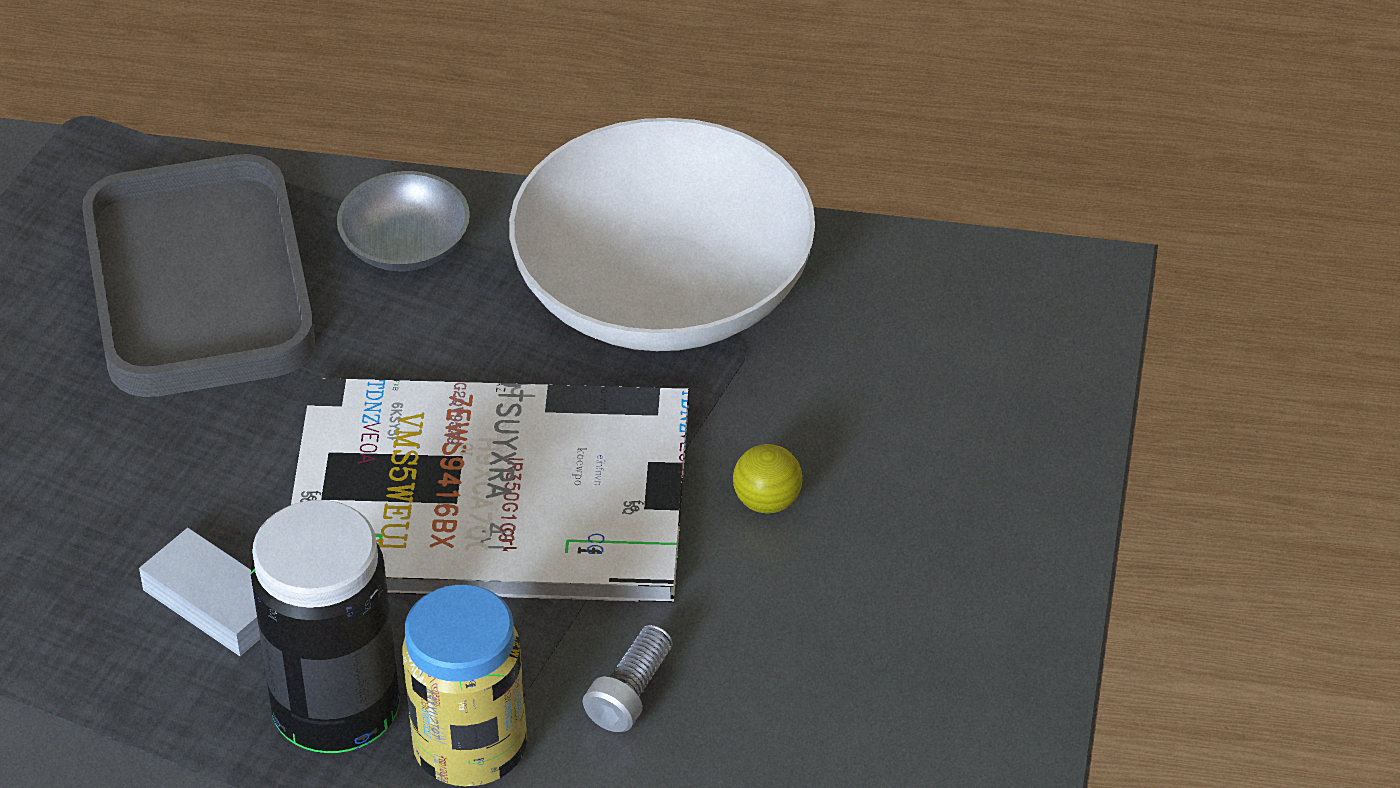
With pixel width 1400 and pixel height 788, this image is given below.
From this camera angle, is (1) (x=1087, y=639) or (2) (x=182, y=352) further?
(2) (x=182, y=352)

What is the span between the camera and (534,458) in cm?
226.0

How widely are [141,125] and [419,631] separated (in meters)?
1.446

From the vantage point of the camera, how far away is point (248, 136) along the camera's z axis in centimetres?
340.2

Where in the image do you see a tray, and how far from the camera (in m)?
(197, 275), 2.381 m

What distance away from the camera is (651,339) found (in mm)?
2281

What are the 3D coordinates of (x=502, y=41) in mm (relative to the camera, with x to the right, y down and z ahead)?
(-176, -314, 3481)

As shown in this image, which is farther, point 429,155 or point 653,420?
point 429,155

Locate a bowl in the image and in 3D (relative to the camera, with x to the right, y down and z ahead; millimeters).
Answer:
(403, 220), at (-183, -107, 2410)

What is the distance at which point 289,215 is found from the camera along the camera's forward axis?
7.846ft

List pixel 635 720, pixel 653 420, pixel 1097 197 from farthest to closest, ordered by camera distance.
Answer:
pixel 1097 197, pixel 653 420, pixel 635 720

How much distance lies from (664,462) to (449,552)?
0.138 meters

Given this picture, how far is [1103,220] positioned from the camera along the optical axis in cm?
331.6

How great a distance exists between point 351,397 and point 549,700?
0.247 meters

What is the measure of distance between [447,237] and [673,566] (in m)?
0.307

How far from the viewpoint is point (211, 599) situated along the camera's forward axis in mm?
2185

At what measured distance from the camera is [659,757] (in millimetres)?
2131

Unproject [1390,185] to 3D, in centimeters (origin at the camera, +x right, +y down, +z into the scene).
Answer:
(59.0, -17.8, 333.9)

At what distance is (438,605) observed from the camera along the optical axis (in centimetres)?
206.6
